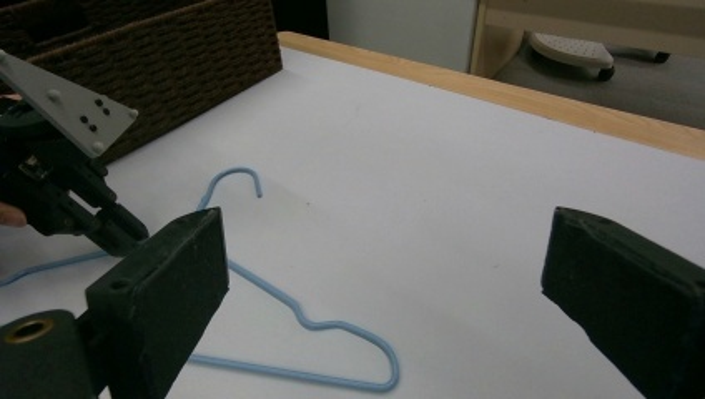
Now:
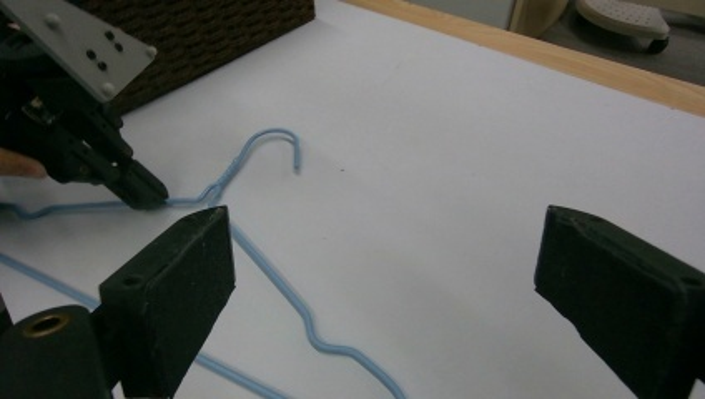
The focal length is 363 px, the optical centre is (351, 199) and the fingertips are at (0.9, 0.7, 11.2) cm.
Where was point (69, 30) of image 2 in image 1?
[66, 101]
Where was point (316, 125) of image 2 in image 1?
[283, 164]
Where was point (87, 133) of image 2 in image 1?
[75, 184]
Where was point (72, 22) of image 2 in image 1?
[69, 94]
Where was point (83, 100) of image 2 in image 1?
[74, 156]
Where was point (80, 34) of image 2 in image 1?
[75, 103]
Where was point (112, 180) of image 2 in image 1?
[93, 230]
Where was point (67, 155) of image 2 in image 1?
[54, 208]
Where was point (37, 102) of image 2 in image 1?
[32, 160]
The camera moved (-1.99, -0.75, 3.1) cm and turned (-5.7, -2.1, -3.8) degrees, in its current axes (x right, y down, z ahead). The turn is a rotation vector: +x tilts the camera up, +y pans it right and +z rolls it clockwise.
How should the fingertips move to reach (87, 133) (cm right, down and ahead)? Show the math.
Match in image 1: (75, 184)
Lens distortion: small
Corrected for the turn = (75, 184) rotated by (5.7, 2.1, 3.8) degrees = (95, 131)
Disparity in x = 95 − 87 = 8 px, too small to triangulate
Depth ≈ 24.8 cm
Right of the camera ≈ -18.3 cm
Down from the camera ≈ -4.5 cm
Offset = (right, down, depth) − fingertips = (-18.3, -4.5, 24.8) − (0.9, 0.7, 11.2) = (-19.2, -5.2, 13.6) cm
Would closing now pinch that exact spot? no
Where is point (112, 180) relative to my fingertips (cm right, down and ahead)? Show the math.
Match in image 1: (93, 230)
Lens distortion: small
Corrected for the turn = (93, 230) rotated by (5.7, 2.1, 3.8) degrees = (113, 177)
Disparity in y = 177 − 180 = -3 px, too small to triangulate
Depth ≈ 26.3 cm
Right of the camera ≈ -17.6 cm
Down from the camera ≈ -1.4 cm
Offset = (right, down, depth) − fingertips = (-17.6, -1.4, 26.3) − (0.9, 0.7, 11.2) = (-18.5, -2.1, 15.1) cm
Would closing now pinch that exact spot? no
